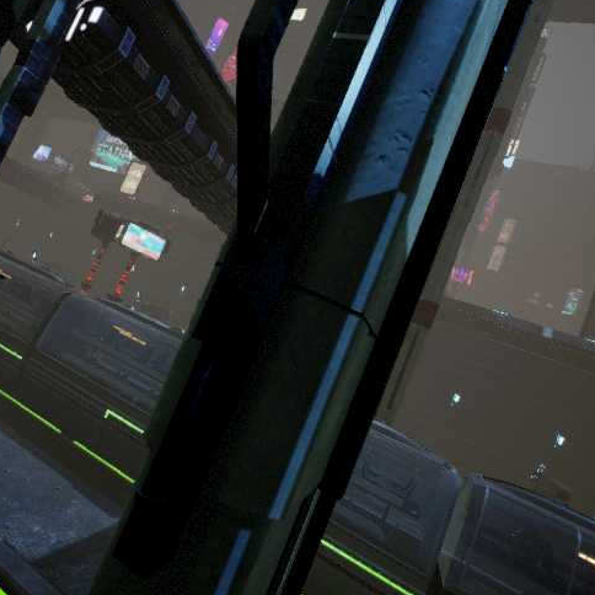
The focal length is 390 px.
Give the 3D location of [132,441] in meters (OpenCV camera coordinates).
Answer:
(-5.98, 5.20, 13.66)

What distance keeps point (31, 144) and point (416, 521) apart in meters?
61.4

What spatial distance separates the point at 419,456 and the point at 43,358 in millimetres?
23668

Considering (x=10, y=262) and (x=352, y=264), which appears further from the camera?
(x=10, y=262)

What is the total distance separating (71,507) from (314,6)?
6036 centimetres

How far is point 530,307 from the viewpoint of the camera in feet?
270

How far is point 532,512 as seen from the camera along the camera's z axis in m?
24.6

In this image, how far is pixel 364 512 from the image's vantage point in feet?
44.9

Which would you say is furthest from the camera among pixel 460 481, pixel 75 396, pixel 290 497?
pixel 75 396

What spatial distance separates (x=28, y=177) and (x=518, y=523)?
150 ft

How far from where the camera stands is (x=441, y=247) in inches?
677

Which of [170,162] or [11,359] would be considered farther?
[11,359]

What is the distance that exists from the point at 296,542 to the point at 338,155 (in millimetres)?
2478

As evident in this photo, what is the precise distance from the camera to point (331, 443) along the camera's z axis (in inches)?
83.8

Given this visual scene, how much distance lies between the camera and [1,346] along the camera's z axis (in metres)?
16.2

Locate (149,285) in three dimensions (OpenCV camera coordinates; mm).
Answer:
(-14124, -1096, 36265)

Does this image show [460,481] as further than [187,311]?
No

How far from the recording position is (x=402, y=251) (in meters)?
2.12

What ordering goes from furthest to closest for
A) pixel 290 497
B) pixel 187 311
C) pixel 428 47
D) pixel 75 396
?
pixel 187 311 > pixel 75 396 > pixel 428 47 > pixel 290 497

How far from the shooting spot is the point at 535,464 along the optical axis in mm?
25697

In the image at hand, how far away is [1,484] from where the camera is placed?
11.5 meters

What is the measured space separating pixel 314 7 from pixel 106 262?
42.3 m

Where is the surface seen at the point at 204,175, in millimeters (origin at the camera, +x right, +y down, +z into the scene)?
(-3061, -3977, 12643)
